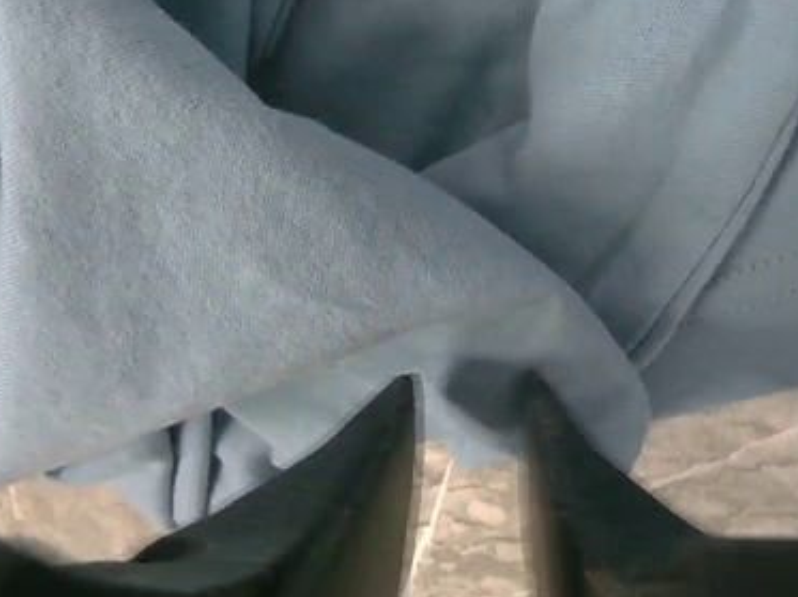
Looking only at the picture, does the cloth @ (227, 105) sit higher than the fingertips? yes
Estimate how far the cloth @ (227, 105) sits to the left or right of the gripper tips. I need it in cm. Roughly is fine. 3 to the left
